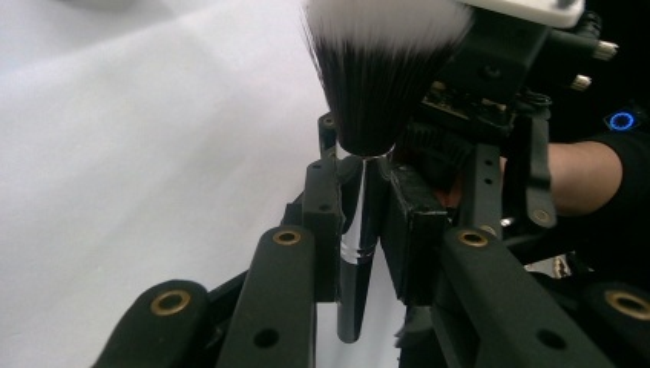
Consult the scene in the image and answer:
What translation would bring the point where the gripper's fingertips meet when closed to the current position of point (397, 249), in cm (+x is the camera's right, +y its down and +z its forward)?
(0.9, 1.5, -2.7)

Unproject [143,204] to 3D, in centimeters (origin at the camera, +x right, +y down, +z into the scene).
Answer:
(-9.4, 1.1, 17.2)

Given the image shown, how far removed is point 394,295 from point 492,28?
0.191 metres

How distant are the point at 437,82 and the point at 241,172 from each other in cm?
13.2

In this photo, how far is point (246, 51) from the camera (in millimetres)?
285

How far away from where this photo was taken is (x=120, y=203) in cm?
16.5

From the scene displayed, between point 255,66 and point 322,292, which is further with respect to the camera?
point 255,66

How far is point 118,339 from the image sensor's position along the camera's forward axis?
50 mm

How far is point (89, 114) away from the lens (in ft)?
0.582

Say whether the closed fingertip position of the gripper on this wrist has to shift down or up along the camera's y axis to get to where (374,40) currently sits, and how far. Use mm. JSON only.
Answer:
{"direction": "up", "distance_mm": 34}

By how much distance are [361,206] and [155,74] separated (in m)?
0.188

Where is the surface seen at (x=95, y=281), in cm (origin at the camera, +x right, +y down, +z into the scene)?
(-10.0, 4.2, 14.3)

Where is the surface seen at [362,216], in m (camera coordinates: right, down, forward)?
(0.011, 0.009, 0.096)

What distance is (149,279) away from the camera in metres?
0.156

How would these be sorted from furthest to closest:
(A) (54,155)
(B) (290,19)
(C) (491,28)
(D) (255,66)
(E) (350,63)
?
(B) (290,19)
(D) (255,66)
(A) (54,155)
(C) (491,28)
(E) (350,63)

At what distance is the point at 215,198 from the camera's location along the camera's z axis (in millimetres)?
199

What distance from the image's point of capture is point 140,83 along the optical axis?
0.676ft

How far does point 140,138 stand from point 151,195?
36 millimetres

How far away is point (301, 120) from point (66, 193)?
178 mm

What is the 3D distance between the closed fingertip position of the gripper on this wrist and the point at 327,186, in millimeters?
23

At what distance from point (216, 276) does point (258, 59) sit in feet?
0.641

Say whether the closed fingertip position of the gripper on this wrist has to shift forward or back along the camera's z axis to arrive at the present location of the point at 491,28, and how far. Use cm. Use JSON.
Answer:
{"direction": "forward", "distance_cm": 2.0}

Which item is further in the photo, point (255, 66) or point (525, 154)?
point (255, 66)

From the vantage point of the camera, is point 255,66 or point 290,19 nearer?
point 255,66

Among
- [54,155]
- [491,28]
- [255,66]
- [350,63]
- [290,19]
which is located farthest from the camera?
[290,19]

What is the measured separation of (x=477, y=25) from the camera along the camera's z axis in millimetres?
133

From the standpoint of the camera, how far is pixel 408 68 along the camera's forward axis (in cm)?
7.8
